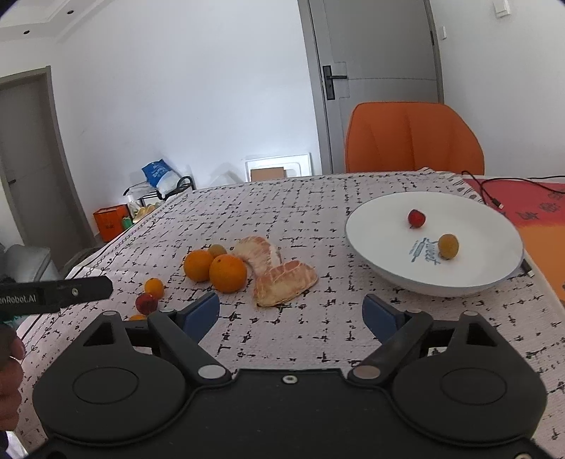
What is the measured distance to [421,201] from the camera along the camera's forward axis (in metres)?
0.330

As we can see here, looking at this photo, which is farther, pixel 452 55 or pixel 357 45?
pixel 357 45

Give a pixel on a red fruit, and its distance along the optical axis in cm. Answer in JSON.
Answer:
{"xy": [417, 218], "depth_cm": 30.9}

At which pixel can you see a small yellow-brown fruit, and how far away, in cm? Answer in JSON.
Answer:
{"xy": [447, 246], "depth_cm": 24.7}

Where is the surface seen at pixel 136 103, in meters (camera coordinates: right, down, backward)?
(-1.270, -1.071, -1.713)

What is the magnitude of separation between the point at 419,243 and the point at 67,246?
2.959 meters

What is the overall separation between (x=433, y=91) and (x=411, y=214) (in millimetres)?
1603

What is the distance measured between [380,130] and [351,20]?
1162 millimetres

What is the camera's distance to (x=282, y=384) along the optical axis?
5.4 centimetres

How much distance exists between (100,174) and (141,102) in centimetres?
89.6

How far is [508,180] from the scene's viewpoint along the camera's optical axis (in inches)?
17.62

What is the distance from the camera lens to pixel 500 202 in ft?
1.143

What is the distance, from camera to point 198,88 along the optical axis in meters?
1.613

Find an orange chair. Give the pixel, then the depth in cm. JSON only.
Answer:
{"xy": [413, 138], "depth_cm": 75.0}

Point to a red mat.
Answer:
[530, 208]

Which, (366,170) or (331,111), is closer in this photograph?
(366,170)

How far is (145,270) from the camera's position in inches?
13.04

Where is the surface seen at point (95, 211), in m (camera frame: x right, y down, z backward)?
(-2.061, -0.234, -2.228)

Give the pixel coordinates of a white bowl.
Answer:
[388,268]

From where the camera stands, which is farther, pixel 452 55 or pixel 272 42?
pixel 272 42

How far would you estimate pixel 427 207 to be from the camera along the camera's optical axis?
1.067 ft

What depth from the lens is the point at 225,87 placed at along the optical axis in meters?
1.592

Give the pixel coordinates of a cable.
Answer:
(496,202)
